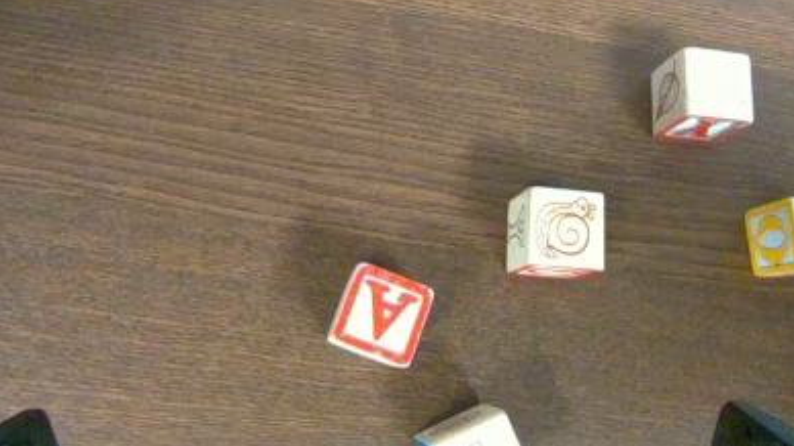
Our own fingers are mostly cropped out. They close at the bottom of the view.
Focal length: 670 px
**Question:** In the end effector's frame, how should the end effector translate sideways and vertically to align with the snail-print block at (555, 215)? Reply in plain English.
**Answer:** The sideways and vertical offset from the gripper's axis to the snail-print block at (555, 215) is 7 cm to the right and 4 cm down.

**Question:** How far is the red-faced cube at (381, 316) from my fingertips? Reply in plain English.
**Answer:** The red-faced cube at (381, 316) sits 15 cm from the gripper's fingertips.

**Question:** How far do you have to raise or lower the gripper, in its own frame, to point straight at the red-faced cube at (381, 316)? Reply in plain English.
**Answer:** The up/down move of the end effector in its own frame that lines it up with the red-faced cube at (381, 316) is 7 cm down.

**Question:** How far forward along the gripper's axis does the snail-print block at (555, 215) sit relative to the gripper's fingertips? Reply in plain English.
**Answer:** Only counting the approach direction, the snail-print block at (555, 215) is forward of the fingertip plane by 16 cm.

